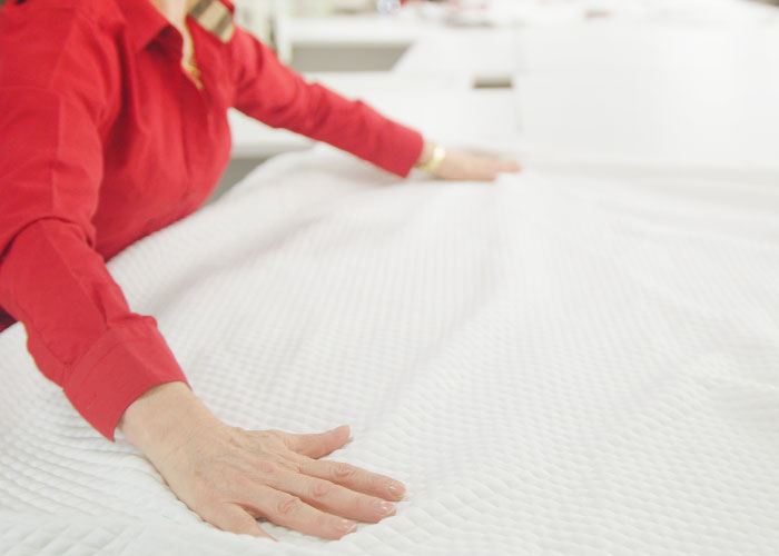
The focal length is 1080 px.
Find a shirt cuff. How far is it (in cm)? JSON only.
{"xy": [120, 373], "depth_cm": 89.6}
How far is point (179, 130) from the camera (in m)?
1.267
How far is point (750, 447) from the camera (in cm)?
89.3
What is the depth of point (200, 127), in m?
1.298
